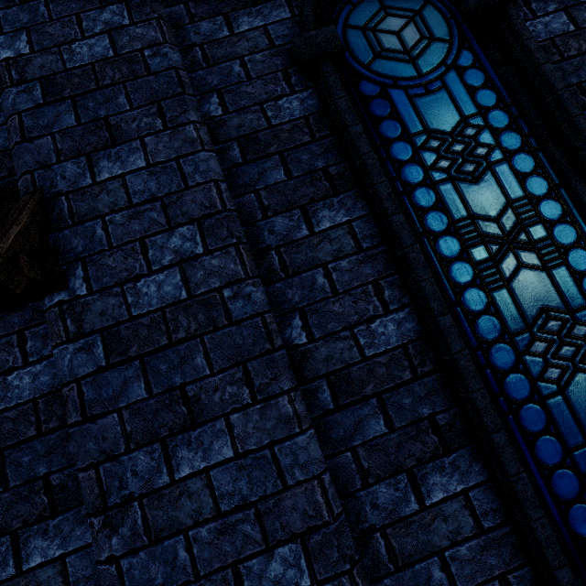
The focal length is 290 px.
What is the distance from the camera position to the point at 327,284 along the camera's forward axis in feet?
5.37

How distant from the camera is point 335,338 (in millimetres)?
1580

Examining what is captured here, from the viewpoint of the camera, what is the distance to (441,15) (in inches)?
80.1

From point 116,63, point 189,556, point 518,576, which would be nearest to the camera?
point 189,556

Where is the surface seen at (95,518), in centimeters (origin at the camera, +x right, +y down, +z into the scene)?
(-82, 94, 122)

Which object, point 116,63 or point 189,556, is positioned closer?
point 189,556

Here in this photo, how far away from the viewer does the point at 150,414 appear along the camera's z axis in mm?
1301

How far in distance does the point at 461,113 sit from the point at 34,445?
3.09 m

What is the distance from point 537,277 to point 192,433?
2.01 metres

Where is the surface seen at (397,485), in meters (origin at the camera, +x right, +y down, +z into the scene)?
(0.52, 0.95, 1.44)

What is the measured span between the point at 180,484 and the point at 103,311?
0.85 meters

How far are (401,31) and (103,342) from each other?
267 cm

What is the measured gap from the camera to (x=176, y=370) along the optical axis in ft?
4.39

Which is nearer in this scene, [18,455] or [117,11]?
[18,455]

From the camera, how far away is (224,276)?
1423 millimetres

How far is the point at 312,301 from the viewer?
1.62 metres

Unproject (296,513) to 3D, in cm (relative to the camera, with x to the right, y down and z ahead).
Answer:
(1, 92, 123)

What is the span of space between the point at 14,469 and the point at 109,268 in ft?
3.61

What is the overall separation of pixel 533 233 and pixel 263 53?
204 cm

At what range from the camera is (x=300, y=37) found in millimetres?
1784

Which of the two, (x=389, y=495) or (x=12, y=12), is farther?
(x=12, y=12)

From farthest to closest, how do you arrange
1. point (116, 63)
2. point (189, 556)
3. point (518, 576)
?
1. point (116, 63)
2. point (518, 576)
3. point (189, 556)

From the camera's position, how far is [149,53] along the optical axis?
167 cm
